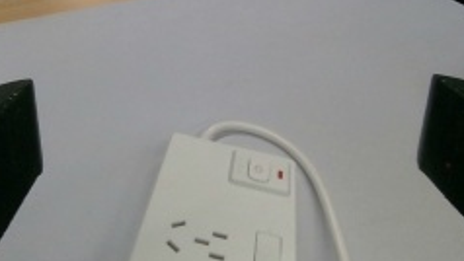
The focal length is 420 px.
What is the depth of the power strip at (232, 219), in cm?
24.4
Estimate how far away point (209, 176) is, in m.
0.262
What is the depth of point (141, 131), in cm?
31.9
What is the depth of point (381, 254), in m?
0.260
